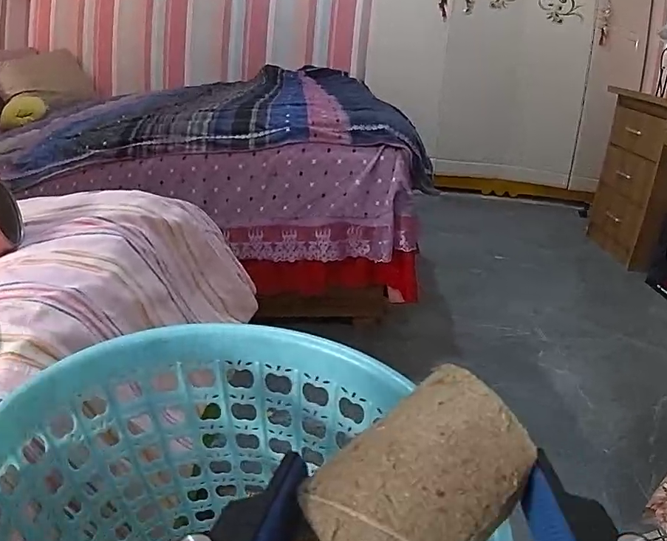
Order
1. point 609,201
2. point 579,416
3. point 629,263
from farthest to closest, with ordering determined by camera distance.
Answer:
point 609,201 → point 629,263 → point 579,416

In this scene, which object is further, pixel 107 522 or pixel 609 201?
pixel 609 201

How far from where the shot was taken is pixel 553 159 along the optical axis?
7.457 feet

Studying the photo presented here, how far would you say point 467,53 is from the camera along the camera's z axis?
204.8 cm

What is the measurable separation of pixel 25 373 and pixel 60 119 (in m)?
1.569

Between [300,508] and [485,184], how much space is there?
2.448 m

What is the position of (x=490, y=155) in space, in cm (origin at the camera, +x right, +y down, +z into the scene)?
(81.4, -63.7, 228.6)

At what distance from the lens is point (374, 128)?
931 mm

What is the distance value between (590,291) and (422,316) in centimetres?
65.8

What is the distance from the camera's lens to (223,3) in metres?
2.442

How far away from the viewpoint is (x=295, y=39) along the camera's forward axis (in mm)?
2567

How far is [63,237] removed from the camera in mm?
401

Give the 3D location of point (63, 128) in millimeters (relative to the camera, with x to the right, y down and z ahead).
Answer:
(-821, -448, 1153)

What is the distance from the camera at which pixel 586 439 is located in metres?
0.786

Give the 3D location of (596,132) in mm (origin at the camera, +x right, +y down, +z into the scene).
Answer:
(1426, -837, 2179)

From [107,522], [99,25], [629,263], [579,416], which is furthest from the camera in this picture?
[99,25]

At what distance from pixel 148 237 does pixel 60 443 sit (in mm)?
271

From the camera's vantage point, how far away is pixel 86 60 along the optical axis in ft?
8.263

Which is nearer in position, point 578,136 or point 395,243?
point 395,243

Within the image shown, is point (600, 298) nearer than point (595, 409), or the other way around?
point (595, 409)

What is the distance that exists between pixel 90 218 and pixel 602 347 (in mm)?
1216

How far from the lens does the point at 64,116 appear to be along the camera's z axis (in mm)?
1567

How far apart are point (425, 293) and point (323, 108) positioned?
0.627m
